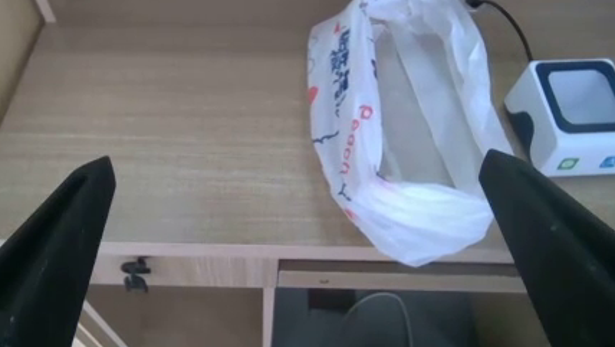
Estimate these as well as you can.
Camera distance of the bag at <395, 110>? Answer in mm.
555 millimeters
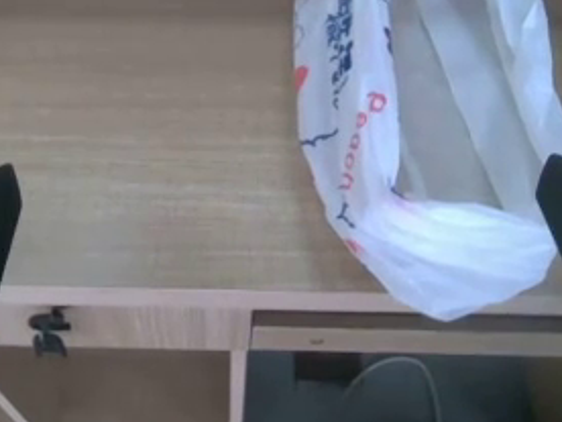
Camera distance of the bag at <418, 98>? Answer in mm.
550 millimeters
